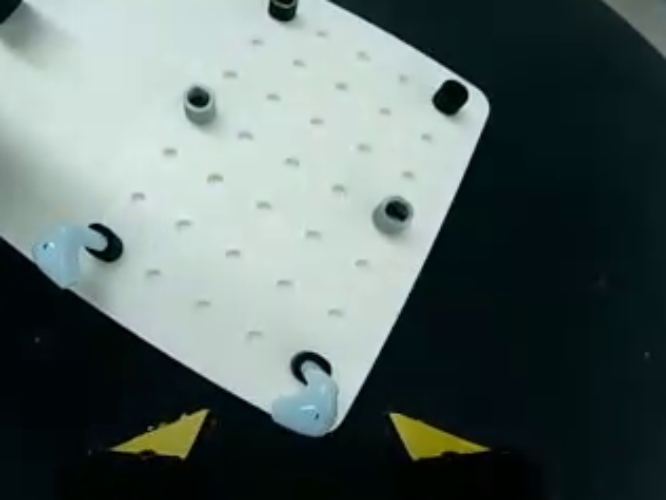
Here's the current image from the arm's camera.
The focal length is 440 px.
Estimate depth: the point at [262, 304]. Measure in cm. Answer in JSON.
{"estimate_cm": 14.6}
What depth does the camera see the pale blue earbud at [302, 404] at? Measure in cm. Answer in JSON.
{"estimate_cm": 11.5}
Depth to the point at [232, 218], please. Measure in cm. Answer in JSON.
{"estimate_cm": 15.0}
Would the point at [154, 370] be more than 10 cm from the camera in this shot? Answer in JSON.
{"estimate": true}
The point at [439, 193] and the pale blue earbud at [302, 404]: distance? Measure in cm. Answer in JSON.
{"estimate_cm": 9.8}
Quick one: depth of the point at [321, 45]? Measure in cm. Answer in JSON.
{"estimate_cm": 17.2}
